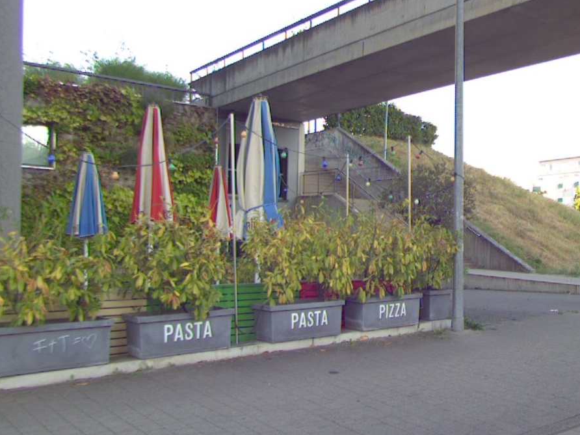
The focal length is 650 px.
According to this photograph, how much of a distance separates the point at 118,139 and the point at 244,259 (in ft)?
47.0

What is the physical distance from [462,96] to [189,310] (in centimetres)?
461

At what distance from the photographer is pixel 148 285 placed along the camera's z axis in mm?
6697

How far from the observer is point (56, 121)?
19.7m

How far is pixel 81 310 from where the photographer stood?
6618 mm

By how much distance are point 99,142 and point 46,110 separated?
162 centimetres

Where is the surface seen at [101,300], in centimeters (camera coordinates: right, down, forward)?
(-179, 78, 662)

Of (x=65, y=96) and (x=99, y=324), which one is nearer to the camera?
(x=99, y=324)

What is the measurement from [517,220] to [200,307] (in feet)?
64.8

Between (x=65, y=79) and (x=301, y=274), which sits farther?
(x=65, y=79)

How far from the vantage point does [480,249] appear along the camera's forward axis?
20.7 meters

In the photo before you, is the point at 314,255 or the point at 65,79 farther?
the point at 65,79

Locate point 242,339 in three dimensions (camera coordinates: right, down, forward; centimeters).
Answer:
(-53, 135, 759)

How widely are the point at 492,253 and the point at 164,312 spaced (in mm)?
15231

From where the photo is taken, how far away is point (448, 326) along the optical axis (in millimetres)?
8724

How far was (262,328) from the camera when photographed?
25.1ft

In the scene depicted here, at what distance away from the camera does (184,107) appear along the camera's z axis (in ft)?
71.9

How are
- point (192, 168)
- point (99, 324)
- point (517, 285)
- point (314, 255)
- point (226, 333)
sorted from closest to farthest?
1. point (99, 324)
2. point (226, 333)
3. point (314, 255)
4. point (517, 285)
5. point (192, 168)

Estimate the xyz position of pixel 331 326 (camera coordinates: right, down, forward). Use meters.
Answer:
(0.52, 1.27, 7.75)

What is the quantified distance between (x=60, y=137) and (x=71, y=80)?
4472 millimetres

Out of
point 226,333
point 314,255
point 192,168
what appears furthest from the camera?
point 192,168

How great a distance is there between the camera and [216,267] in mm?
6954

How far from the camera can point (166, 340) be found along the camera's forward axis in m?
6.74
